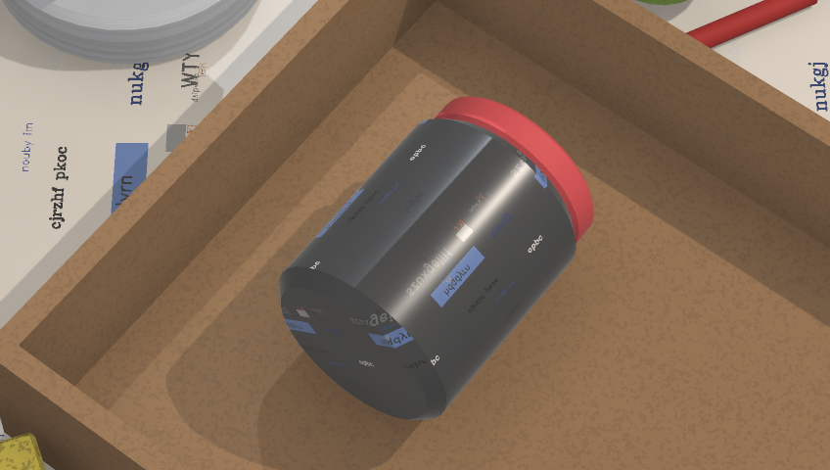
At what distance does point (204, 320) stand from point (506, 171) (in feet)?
0.512

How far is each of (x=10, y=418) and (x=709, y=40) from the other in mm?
366

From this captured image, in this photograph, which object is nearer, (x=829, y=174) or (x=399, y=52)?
(x=829, y=174)

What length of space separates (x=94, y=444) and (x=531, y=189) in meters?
0.206

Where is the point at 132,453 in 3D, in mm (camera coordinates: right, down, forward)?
(-110, 85, 1009)

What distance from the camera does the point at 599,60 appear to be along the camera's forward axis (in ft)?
3.784

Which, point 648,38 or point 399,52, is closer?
point 648,38

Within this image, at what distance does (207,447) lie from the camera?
1.090 meters

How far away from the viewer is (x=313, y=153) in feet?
3.821

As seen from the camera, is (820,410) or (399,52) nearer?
(820,410)

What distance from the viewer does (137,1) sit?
3.827ft

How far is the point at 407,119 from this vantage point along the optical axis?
46.24 inches

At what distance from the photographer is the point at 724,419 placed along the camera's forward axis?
3.609 ft

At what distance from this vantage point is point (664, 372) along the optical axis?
1.111 m

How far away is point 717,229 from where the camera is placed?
1147 mm

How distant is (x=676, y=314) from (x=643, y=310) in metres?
0.015

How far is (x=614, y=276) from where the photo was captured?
3.722 ft

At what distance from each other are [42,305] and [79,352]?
0.171 feet

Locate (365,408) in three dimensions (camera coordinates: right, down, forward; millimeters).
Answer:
(-21, 74, 1100)

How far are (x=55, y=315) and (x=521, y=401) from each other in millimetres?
203

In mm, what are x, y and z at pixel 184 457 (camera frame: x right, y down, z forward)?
(-97, 94, 1087)
